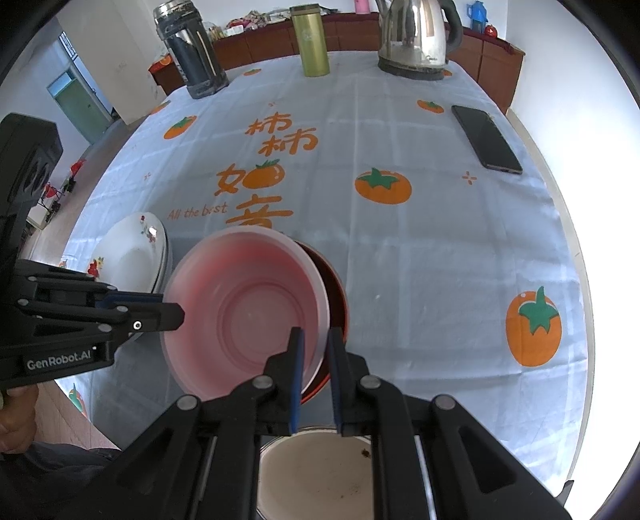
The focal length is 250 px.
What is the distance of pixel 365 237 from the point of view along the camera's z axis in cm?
23.4

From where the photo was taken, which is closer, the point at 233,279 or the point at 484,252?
the point at 233,279

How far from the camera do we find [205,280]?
0.171 m

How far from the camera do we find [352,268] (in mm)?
223

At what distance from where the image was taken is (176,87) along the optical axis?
181.2cm

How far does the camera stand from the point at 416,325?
193mm

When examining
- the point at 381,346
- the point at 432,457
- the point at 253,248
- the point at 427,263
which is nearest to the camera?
the point at 432,457

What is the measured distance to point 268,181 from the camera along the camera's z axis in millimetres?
286

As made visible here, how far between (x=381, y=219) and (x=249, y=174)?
7.21 inches

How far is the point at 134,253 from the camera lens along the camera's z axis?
26.4cm

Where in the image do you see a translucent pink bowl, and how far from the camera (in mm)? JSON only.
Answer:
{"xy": [244, 316], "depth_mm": 187}

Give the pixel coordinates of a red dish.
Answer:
[334, 296]

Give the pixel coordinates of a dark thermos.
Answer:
(192, 60)

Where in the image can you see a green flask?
[314,44]

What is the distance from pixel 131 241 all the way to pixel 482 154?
49.6 cm

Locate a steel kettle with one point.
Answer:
(414, 40)

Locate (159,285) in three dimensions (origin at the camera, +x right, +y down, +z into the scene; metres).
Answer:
(-0.154, 0.012, 0.211)

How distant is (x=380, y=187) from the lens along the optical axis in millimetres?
256

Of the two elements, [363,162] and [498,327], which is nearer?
[498,327]

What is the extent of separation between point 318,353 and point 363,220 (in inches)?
6.20

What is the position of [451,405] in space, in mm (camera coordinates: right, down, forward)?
(45, 43, 61)

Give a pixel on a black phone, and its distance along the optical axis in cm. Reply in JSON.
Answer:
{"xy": [486, 138], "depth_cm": 26.0}

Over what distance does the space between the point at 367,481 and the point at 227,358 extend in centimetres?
15.7
